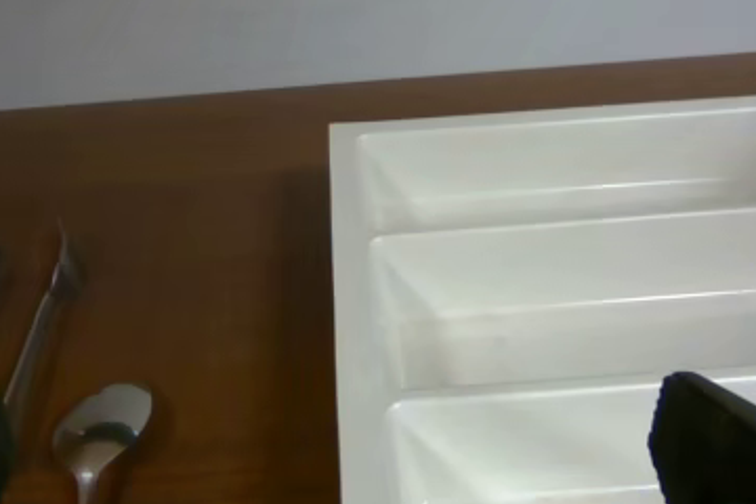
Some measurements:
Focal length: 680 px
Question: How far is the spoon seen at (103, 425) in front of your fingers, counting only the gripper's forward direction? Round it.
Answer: 15 cm

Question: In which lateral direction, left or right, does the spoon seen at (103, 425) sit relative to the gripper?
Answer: left

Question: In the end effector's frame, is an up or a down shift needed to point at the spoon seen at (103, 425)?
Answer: down

